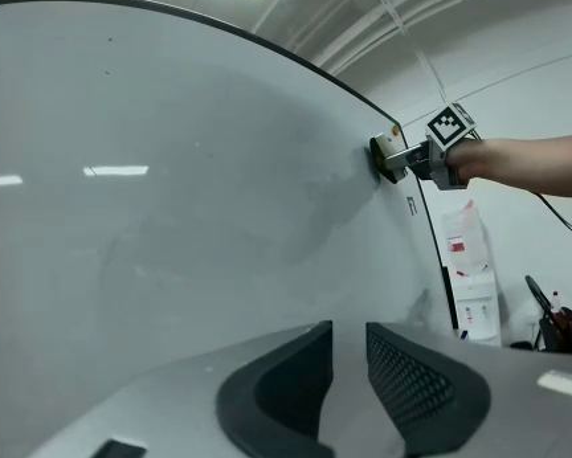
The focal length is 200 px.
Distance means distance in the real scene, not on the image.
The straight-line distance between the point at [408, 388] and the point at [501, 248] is 64.2in.
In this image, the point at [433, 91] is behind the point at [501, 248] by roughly 10.3in.
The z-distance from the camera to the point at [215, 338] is 7.0in.
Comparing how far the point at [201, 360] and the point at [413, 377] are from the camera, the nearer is the point at [413, 377].
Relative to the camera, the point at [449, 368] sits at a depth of 1.7in.
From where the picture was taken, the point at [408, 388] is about 2.2in away.
